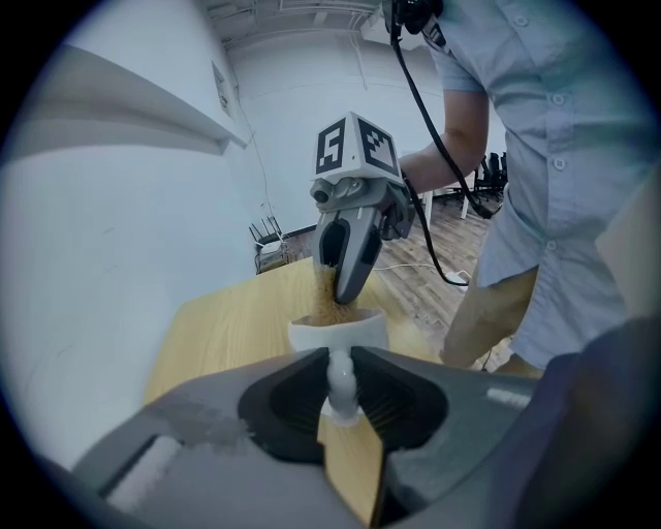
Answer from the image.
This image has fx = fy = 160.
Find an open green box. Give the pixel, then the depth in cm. I can't tell, because I don't see any open green box.
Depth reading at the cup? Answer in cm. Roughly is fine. Looking through the camera, the cup is about 12 cm away.
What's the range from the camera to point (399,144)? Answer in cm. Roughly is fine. Looking through the camera, point (399,144) is about 179 cm away.
